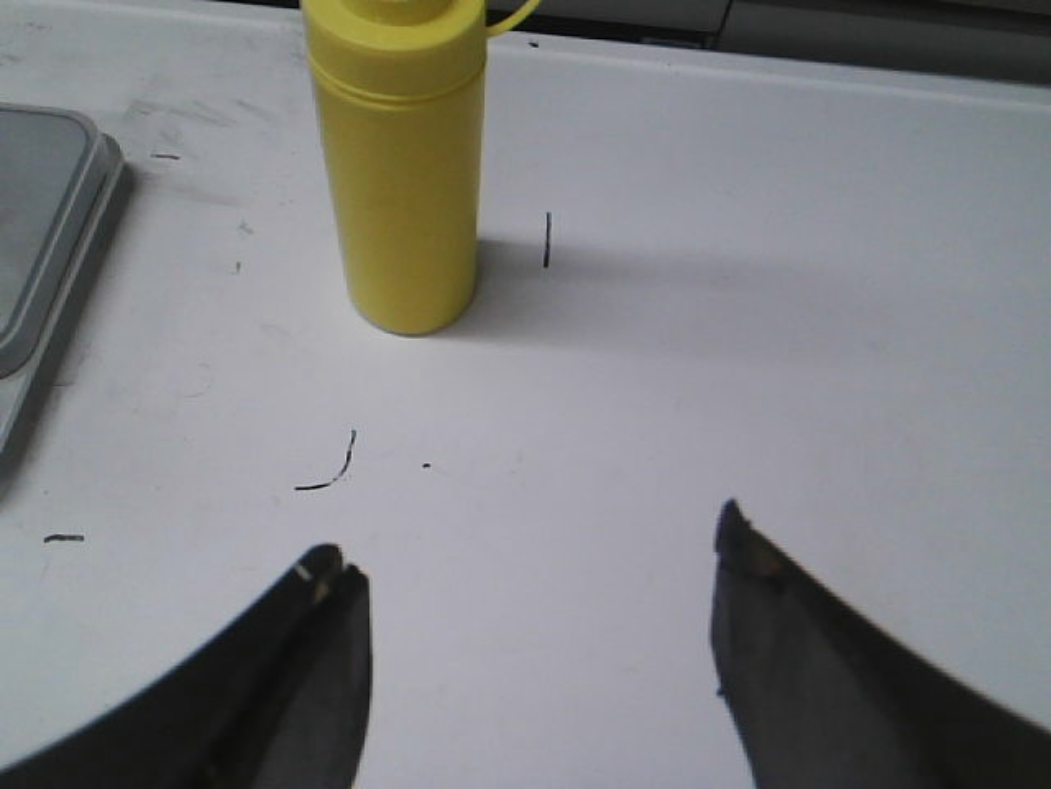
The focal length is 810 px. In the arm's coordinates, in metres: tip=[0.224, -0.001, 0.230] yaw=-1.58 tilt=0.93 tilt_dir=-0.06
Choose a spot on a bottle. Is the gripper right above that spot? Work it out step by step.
Bottle: at (396, 64)
Spot straight below the gripper: (507, 784)
Error right in the image ≈ -0.039 m
Error up in the image ≈ 0.189 m
Image right, in the arm's axes = (cos(yaw), sin(yaw)) = (cos(-1.58), sin(-1.58)) = (-0.009, -1.000)
Image up, in the arm's axes = (-sin(yaw), cos(yaw)) = (1.000, -0.009)
Move = error right × image right + error up × image up = -0.039 × (-0.009, -1.000) + 0.189 × (1.000, -0.009) = (0.189, 0.037) m
Goal = tip + move = (0.224, -0.001) + (0.189, 0.037) = (0.413, 0.036) m
Length of the move = √(0.189² + 0.037²) = 0.193 m
Lined up (within 0.02 m)? 0.193 ≥ 0.02, so no
